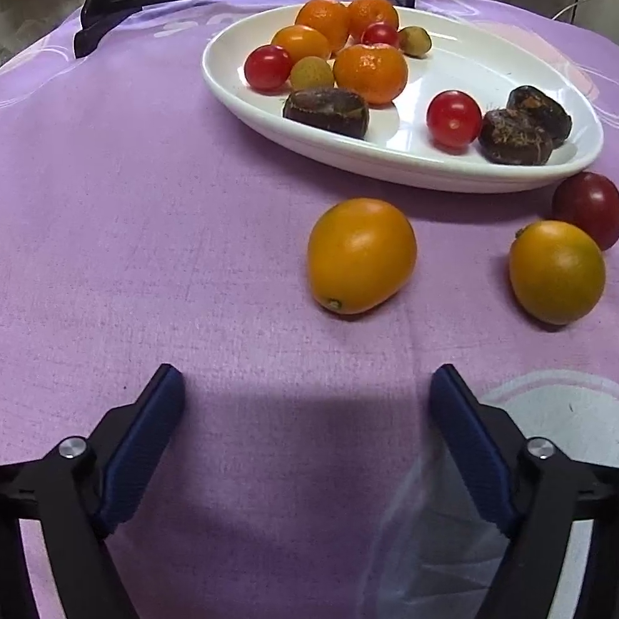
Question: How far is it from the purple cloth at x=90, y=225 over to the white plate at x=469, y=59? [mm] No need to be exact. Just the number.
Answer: 302

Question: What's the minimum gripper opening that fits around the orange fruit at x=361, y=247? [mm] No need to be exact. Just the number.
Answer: 36

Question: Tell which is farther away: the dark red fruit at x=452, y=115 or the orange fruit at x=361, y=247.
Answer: dark red fruit

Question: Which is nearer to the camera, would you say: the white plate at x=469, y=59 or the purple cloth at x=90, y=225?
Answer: purple cloth

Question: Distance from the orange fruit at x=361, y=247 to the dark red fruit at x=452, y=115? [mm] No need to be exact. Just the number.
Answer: 100

